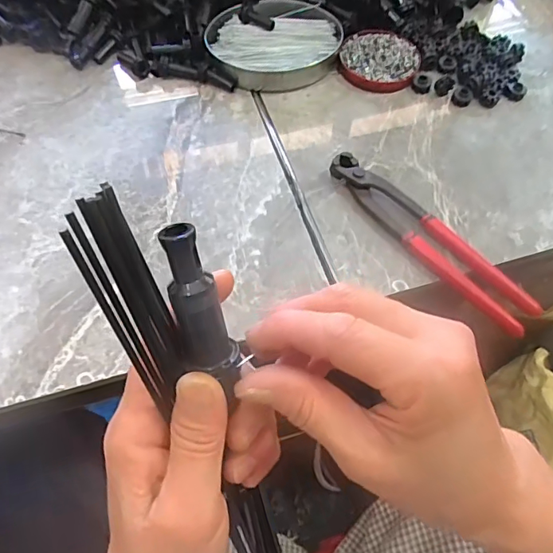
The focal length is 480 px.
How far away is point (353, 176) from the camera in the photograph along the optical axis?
1.343ft

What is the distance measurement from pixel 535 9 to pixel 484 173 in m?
0.29

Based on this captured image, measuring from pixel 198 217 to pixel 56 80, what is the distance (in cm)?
21.9

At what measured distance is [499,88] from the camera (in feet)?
1.54

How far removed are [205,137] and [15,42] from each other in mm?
237

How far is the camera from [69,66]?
0.48 m

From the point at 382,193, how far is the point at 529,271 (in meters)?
0.32

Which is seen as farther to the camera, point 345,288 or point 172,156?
point 172,156

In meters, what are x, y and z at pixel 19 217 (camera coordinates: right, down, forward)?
(-0.213, -0.049, 0.398)

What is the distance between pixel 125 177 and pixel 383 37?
30.3cm

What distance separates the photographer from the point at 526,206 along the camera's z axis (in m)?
0.41

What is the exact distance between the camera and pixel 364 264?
0.38 meters

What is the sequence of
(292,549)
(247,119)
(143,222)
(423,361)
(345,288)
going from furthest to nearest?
(292,549) → (247,119) → (143,222) → (345,288) → (423,361)

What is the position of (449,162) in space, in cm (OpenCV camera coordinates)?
(15.7, -10.3, 43.5)

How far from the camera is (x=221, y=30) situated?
1.611ft

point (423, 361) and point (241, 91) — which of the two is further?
point (241, 91)

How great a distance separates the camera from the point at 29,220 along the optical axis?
1.301 ft

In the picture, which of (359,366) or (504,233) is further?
(504,233)

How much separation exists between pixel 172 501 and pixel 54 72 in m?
0.45

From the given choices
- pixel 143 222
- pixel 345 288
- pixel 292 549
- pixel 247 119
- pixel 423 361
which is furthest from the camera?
pixel 292 549

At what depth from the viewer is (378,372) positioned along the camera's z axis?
174mm

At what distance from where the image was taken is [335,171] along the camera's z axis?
0.41 metres

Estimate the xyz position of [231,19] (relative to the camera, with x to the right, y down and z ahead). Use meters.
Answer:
(-0.047, -0.267, 0.497)
